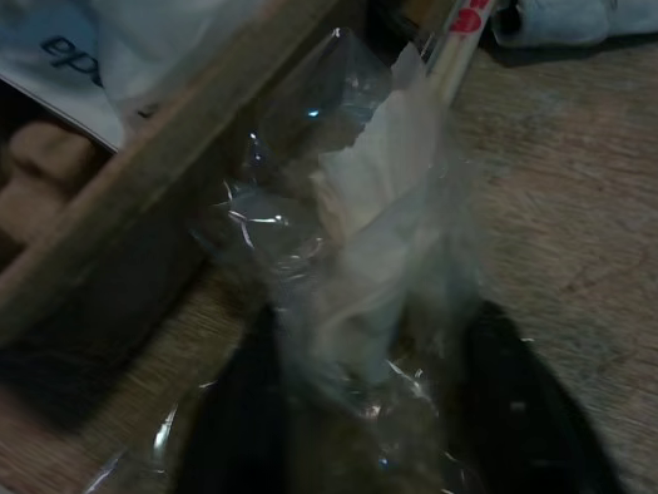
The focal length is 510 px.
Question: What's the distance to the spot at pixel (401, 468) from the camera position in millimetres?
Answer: Around 88 millimeters

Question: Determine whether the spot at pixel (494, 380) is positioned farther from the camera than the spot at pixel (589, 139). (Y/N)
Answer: N

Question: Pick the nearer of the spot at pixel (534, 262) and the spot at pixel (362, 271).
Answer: The spot at pixel (362, 271)

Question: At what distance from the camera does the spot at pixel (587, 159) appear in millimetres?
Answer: Around 138 millimeters

